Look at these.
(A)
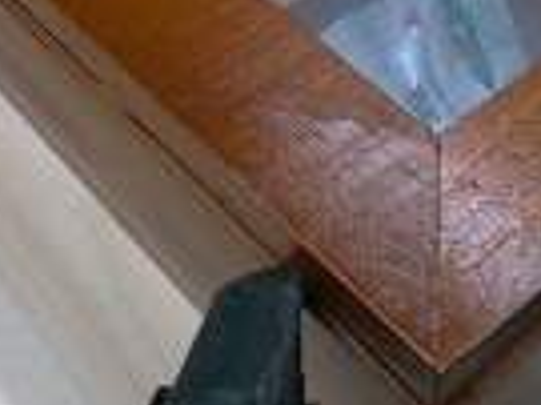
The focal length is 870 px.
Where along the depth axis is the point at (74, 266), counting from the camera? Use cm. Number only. 17.1
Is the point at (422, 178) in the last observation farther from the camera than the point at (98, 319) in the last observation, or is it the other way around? point at (98, 319) in the last observation
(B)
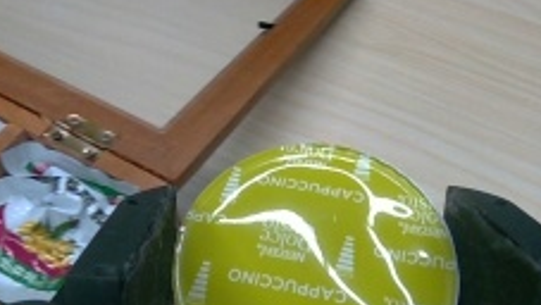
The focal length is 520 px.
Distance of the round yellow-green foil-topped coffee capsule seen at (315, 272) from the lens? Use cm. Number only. 8.1
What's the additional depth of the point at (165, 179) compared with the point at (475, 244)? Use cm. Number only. 10.6
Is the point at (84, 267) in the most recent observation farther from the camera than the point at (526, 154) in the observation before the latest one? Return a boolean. False
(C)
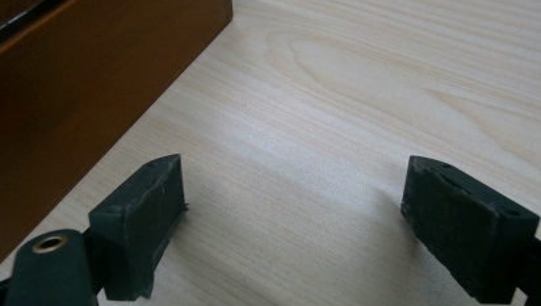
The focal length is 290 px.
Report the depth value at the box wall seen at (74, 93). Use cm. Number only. 9.1
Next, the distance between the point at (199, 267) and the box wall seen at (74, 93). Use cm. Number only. 7.0
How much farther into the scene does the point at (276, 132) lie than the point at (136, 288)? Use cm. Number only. 5.8
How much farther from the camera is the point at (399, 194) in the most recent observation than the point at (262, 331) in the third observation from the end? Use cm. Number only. 2.7
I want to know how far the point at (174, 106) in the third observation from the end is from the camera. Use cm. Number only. 9.6
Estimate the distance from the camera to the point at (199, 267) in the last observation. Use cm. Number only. 9.4
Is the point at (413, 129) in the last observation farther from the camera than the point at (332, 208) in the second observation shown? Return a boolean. True
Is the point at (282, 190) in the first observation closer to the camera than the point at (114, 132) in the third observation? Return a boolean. True
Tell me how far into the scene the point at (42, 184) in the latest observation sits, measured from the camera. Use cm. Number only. 9.4
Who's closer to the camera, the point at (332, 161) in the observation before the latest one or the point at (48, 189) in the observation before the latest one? point at (332, 161) in the observation before the latest one
